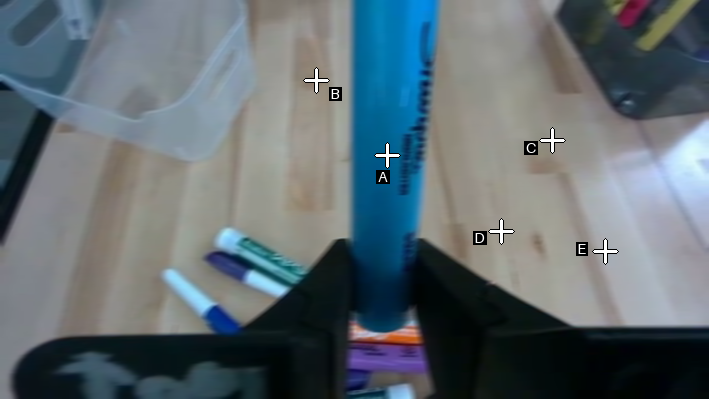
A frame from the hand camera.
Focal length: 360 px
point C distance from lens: 352 millimeters
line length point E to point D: 88 millimeters
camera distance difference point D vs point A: 230 millimeters
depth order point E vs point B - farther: point B
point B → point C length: 245 millimeters
